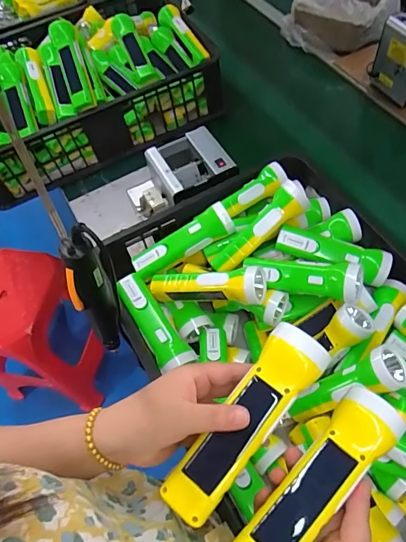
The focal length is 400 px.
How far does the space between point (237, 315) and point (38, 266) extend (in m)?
0.789

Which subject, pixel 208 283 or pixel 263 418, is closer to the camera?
pixel 263 418

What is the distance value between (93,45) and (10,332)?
30.01 inches

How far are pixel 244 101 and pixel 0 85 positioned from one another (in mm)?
673

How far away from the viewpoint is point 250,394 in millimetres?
313

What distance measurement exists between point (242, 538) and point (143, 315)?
1.156ft

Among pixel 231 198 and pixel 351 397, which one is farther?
pixel 231 198

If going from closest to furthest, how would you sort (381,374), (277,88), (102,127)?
(381,374) → (102,127) → (277,88)

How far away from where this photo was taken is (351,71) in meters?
1.062

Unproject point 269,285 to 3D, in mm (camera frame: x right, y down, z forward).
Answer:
(99, 23, 581)

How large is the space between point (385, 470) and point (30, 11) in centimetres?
133.3

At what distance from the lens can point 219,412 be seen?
298mm

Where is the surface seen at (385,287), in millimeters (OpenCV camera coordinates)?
(278, 26, 586)

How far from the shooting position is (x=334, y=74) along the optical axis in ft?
3.660

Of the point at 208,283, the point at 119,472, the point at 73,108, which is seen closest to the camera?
the point at 119,472

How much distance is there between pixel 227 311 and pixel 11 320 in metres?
0.754

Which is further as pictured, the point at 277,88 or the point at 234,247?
the point at 277,88

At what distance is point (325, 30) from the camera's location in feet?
3.504

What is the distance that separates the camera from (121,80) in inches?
37.02

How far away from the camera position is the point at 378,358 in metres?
0.458

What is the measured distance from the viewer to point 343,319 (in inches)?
20.79

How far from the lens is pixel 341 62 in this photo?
1098 mm

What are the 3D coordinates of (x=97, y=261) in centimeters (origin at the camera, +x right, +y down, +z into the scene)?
(-12.7, -0.9, 50.0)
